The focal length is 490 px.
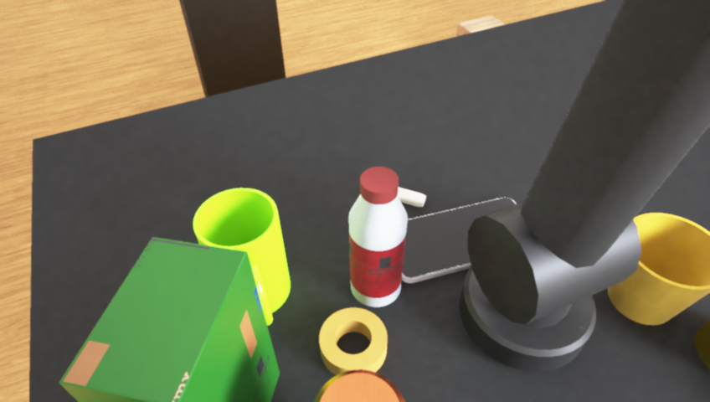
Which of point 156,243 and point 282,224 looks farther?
point 282,224

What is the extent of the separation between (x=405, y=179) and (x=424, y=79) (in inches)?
8.97

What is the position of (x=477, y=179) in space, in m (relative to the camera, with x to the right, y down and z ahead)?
(0.147, -0.026, 0.586)

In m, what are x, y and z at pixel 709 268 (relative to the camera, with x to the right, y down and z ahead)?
(0.307, 0.058, 0.422)

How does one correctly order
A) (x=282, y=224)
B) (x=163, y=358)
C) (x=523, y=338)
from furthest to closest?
1. (x=282, y=224)
2. (x=523, y=338)
3. (x=163, y=358)

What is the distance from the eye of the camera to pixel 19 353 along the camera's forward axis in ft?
4.30

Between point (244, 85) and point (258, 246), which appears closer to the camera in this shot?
point (258, 246)

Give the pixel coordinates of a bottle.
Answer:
(377,239)

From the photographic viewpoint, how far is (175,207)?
21.99 inches

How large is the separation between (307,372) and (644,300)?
0.974 feet

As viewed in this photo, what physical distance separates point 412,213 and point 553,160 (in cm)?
25.1

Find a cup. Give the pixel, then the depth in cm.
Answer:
(671,260), 45.8 cm

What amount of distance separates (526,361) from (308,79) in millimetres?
514

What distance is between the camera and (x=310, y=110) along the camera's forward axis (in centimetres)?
68.8

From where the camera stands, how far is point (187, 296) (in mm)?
276

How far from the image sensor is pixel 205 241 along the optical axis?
388mm

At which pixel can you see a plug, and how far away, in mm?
(411, 197), 552 mm

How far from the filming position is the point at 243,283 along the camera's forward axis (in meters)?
0.30

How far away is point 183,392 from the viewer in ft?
0.78

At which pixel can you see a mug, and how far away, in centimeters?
[243, 226], 46.2 centimeters

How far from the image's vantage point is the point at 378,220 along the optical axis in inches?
15.21
